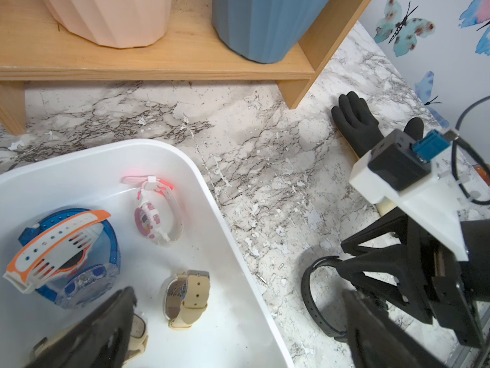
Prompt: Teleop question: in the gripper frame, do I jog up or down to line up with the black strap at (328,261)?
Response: Go down.

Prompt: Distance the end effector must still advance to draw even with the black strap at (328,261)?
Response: 12.1 cm or so.

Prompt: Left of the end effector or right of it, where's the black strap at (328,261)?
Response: Right, judging by the image.

